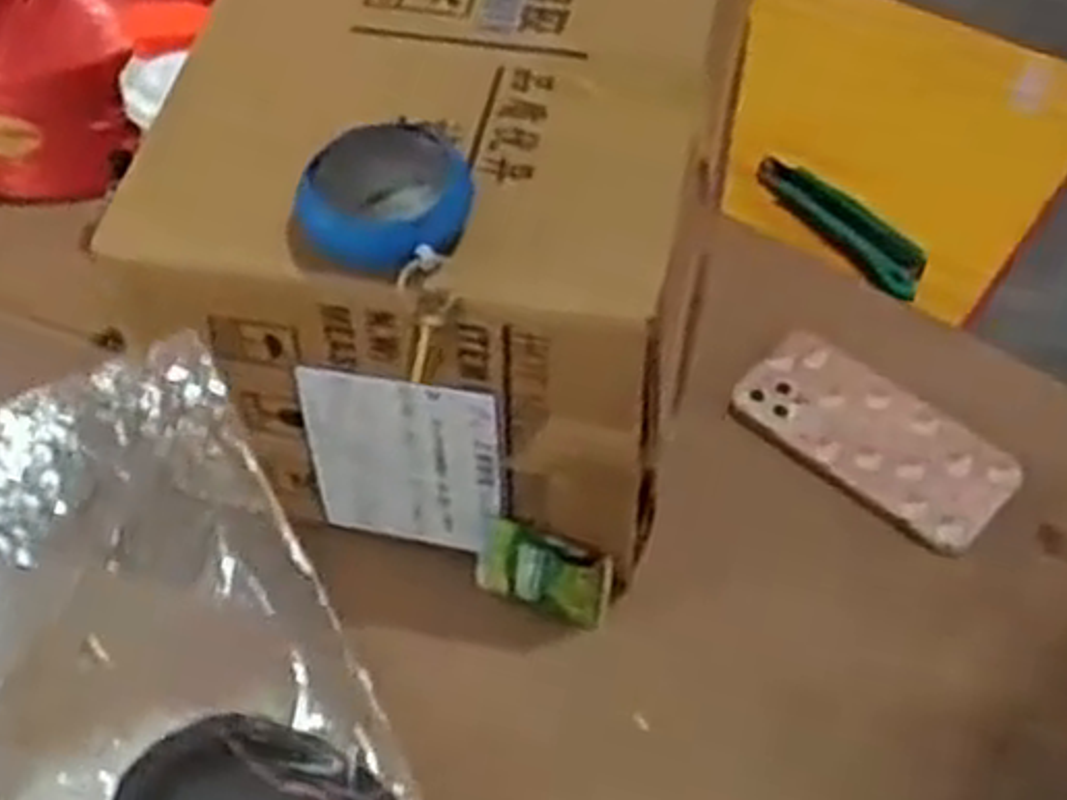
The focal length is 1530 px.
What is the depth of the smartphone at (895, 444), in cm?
92.8
